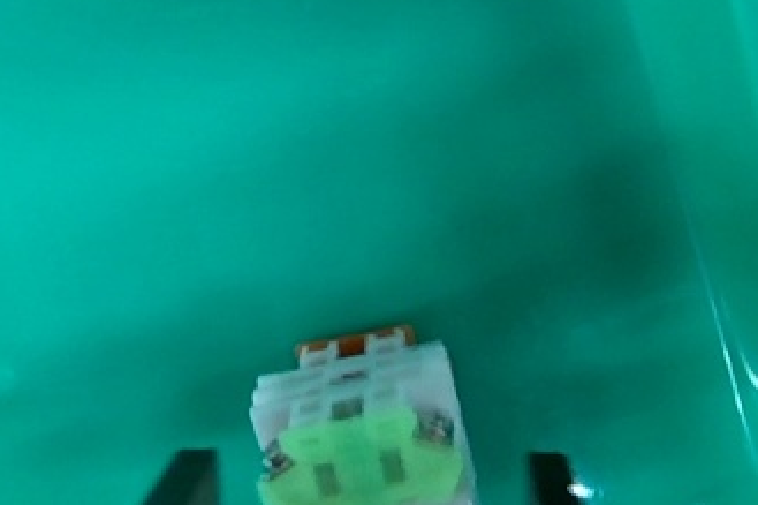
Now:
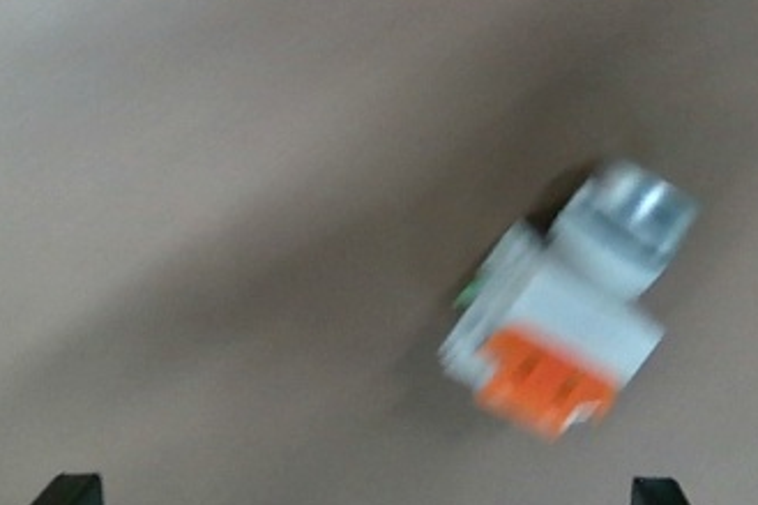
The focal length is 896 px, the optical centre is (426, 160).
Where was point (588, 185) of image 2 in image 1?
out of view
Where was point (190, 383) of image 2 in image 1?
out of view
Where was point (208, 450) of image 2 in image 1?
out of view
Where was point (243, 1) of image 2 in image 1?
out of view
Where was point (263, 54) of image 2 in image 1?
out of view
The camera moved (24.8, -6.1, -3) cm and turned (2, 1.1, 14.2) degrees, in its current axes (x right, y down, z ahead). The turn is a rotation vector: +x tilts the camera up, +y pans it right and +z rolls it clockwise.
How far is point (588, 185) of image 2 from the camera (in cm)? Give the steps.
Match in image 1: out of view, so can't triangulate
Estimated depth ~ 22.4 cm
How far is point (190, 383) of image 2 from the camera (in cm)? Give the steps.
Match in image 1: out of view, so can't triangulate
Estimated depth ~ 22.7 cm
